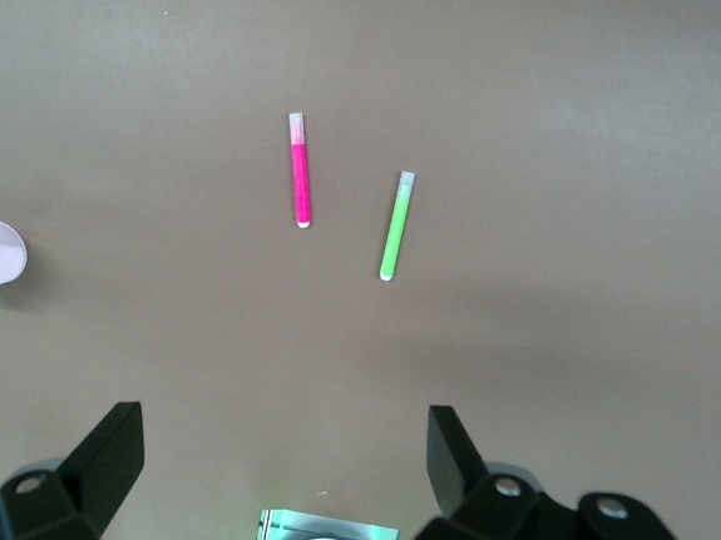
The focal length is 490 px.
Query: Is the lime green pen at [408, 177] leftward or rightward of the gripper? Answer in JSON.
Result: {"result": "right"}
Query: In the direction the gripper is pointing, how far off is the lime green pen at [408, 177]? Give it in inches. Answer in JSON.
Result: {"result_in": 15.9}
